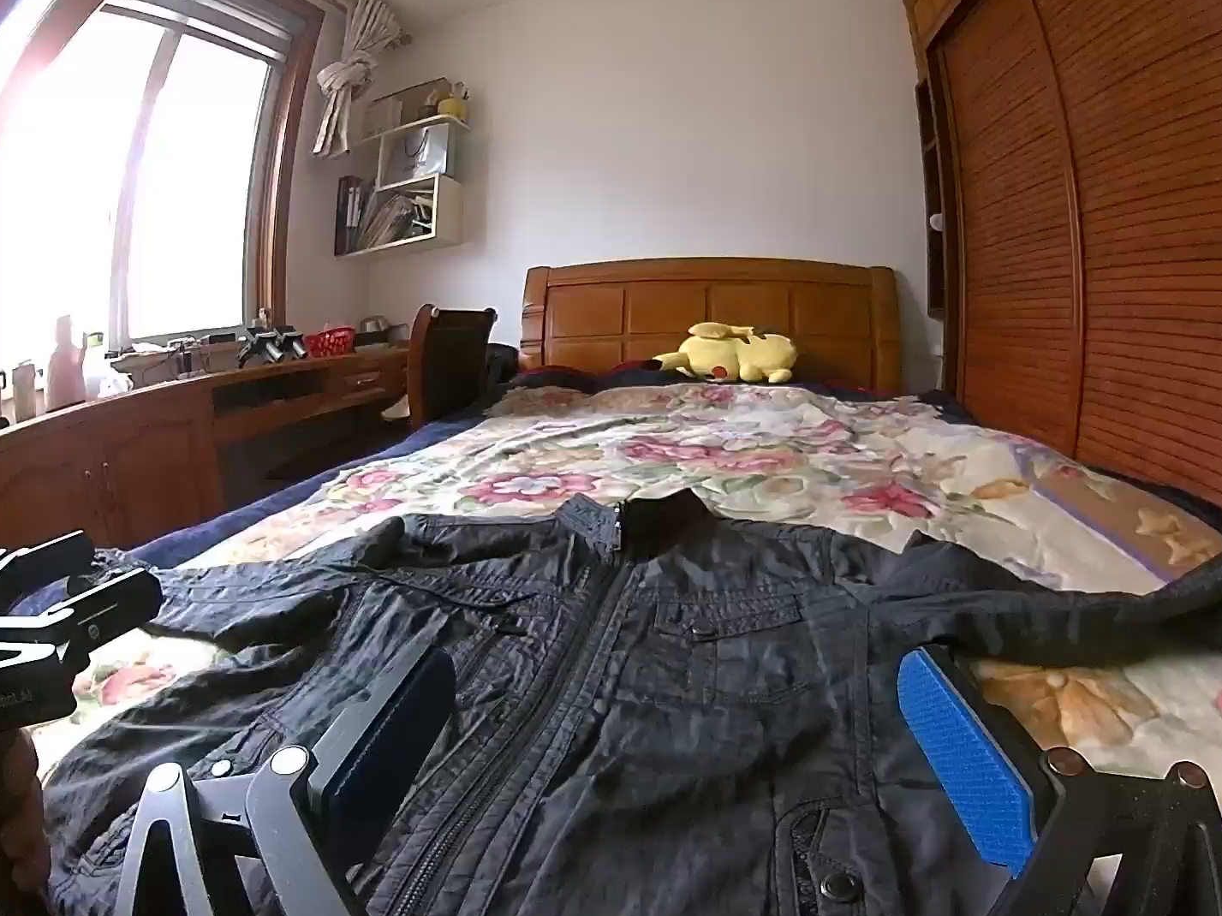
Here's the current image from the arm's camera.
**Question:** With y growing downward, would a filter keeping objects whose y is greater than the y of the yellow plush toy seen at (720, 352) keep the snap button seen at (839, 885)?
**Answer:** Yes

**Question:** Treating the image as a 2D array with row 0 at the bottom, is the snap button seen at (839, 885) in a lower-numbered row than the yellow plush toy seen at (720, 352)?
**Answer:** Yes

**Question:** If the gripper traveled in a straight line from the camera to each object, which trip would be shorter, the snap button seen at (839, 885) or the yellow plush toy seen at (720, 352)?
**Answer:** The snap button

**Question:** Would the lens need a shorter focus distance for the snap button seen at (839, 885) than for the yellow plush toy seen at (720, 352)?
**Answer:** Yes

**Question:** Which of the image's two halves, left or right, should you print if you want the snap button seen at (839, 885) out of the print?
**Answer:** Left

